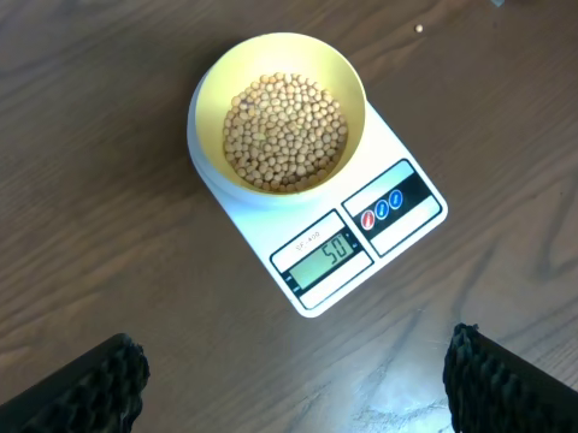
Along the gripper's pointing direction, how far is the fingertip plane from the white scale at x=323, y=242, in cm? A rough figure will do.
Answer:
21 centimetres from the fingertips.
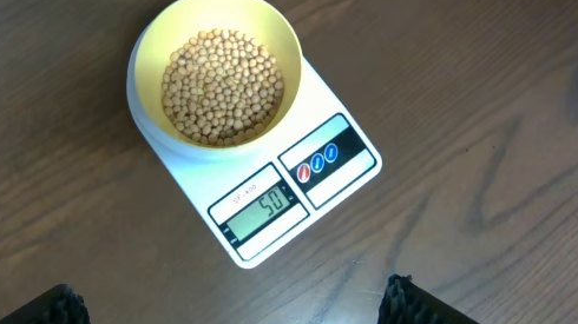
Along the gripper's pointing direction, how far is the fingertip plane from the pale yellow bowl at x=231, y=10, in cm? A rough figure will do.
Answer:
25 centimetres from the fingertips.
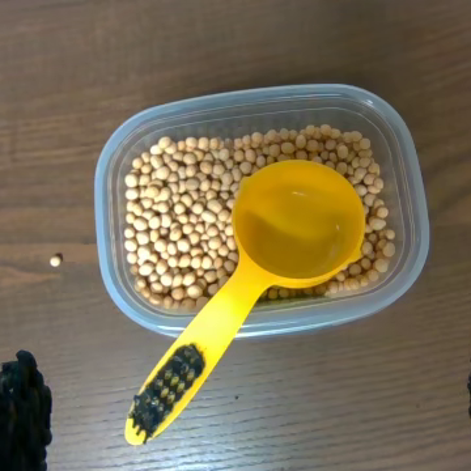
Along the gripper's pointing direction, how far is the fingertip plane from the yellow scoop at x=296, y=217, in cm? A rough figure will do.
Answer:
13 centimetres from the fingertips.
